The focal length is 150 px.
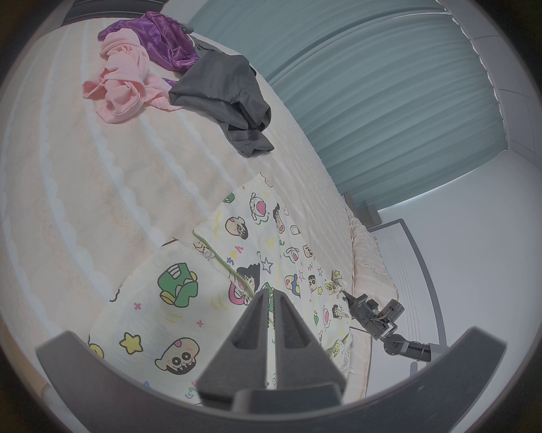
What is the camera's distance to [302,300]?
286 mm

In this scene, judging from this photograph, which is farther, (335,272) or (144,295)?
(335,272)

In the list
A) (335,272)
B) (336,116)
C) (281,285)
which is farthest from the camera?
(336,116)

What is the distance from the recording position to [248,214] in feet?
0.801

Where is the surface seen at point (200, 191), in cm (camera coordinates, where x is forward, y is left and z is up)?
(20.0, 10.1, 3.7)

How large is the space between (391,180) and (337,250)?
129.0 centimetres

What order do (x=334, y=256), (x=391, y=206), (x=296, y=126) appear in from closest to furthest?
(x=334, y=256), (x=296, y=126), (x=391, y=206)

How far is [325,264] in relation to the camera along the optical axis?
1.438 ft

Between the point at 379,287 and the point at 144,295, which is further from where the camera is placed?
the point at 379,287

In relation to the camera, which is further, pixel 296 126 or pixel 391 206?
pixel 391 206

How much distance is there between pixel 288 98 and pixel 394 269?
5.513 ft

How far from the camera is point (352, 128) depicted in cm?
110.8

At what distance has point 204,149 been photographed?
0.233m

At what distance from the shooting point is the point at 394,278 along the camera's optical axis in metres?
0.778

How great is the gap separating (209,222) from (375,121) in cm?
156.8

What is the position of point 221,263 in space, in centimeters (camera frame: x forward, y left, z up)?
(17.7, 6.1, -5.9)

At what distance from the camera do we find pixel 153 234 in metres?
0.136

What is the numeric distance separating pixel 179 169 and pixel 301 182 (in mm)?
422

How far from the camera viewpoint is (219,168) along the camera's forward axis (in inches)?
9.60

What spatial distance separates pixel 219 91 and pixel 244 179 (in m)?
0.213

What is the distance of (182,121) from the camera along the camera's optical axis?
8.38 inches

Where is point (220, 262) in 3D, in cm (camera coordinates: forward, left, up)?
(17.7, 6.3, -5.8)

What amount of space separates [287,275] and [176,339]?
0.711 ft
